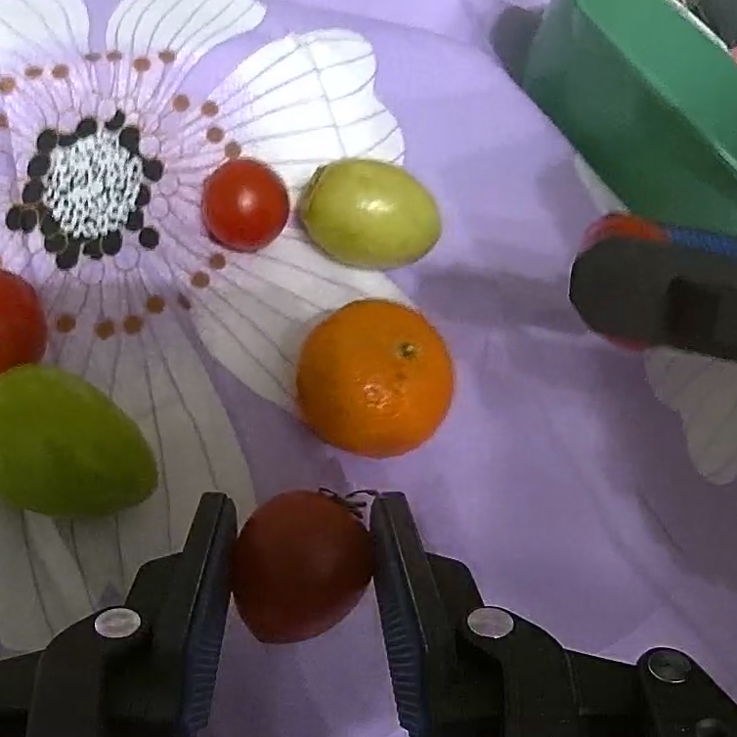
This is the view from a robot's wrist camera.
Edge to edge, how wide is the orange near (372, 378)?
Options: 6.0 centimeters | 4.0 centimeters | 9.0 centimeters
4.0 centimeters
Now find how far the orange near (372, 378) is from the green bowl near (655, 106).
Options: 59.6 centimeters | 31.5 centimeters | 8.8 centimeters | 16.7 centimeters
16.7 centimeters
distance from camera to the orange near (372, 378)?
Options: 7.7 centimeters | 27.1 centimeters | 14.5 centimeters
14.5 centimeters
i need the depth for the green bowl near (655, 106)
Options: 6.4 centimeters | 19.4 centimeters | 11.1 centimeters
19.4 centimeters
